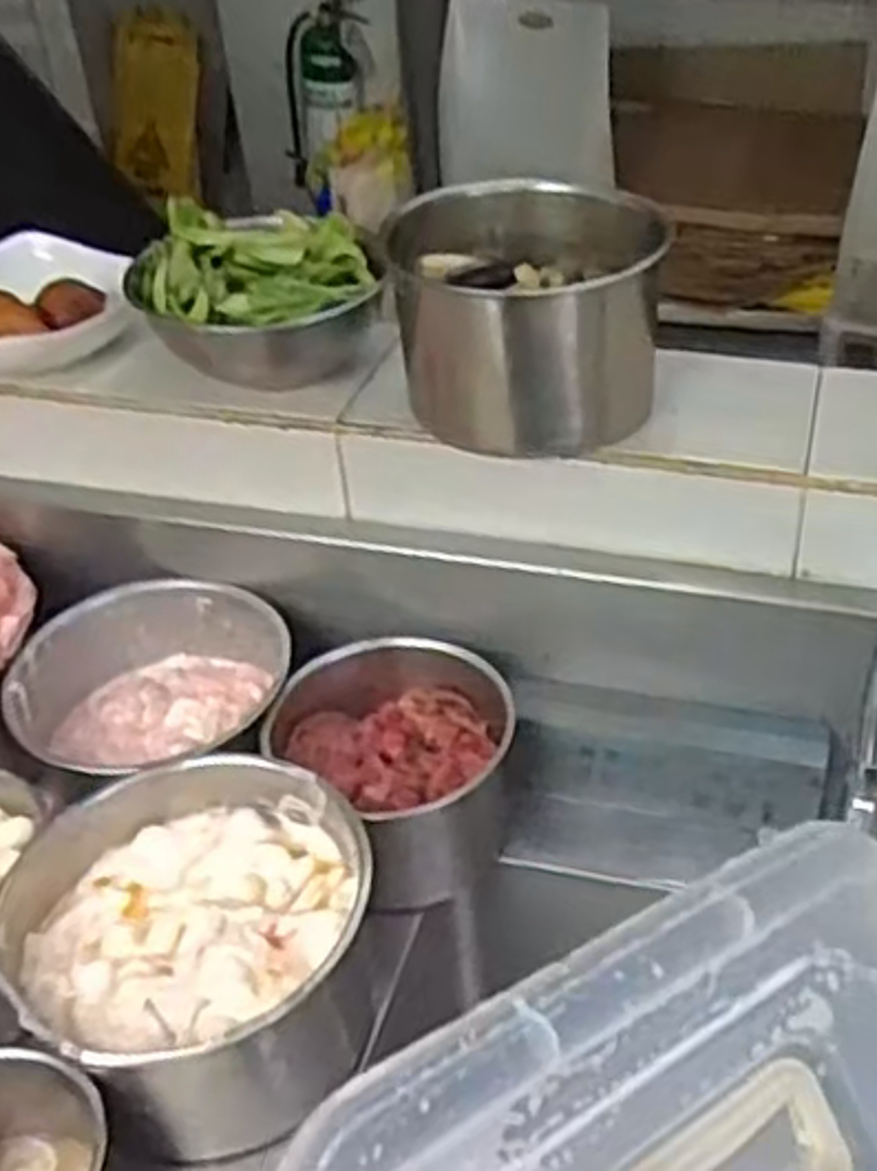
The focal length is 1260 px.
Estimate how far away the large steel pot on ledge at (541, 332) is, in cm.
76.0
